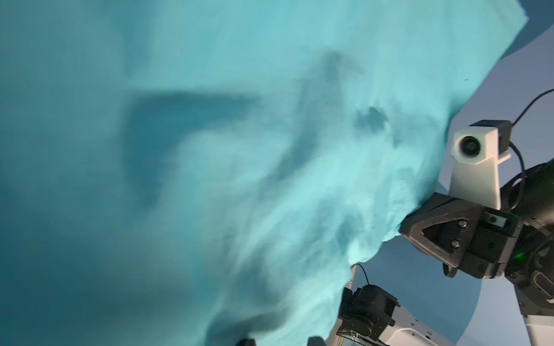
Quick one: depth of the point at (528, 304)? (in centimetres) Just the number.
29.5
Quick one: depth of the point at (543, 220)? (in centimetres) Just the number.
27.1
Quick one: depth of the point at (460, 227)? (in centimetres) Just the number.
25.3
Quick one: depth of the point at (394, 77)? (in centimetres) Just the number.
10.4
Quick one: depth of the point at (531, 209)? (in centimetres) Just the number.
27.5
